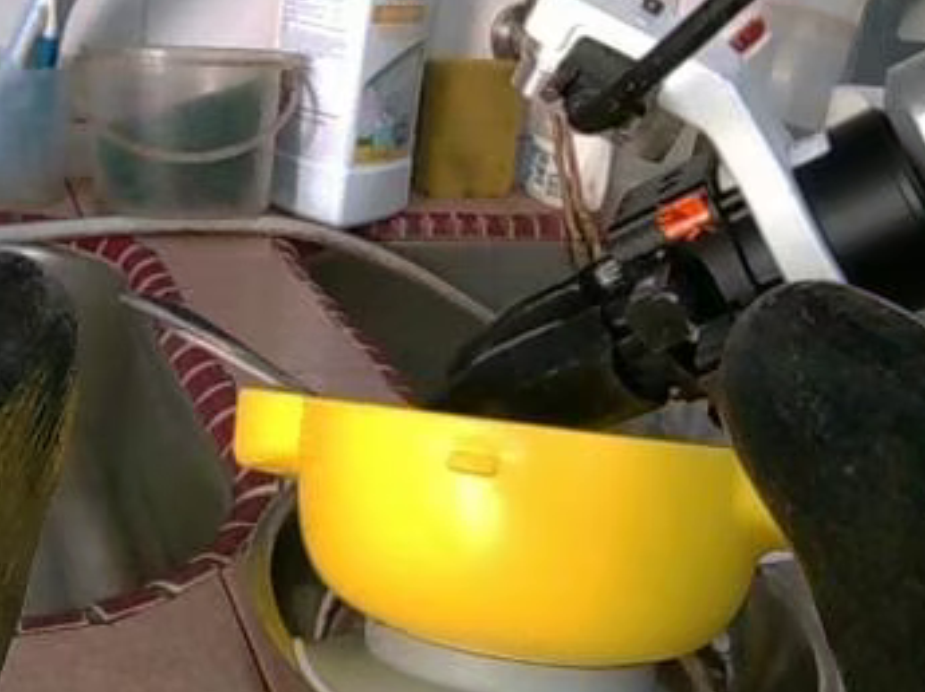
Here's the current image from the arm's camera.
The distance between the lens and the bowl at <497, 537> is 0.21 metres.
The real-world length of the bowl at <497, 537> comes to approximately 0.10 metres.
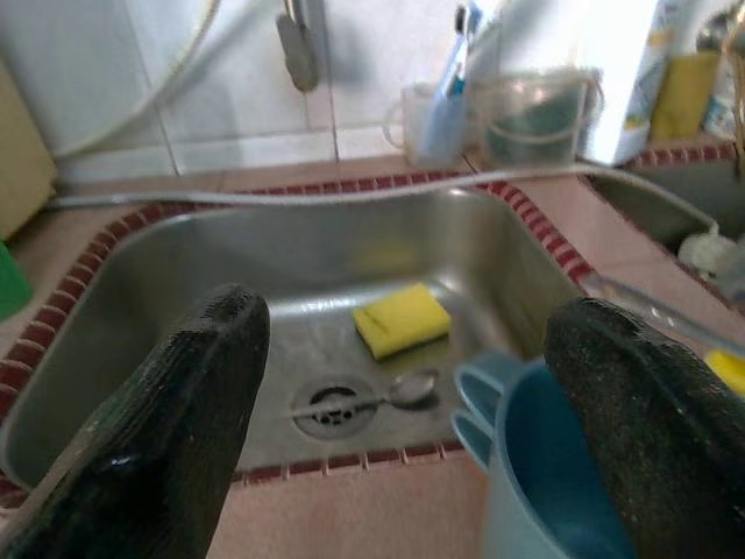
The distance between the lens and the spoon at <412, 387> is 0.48 metres.
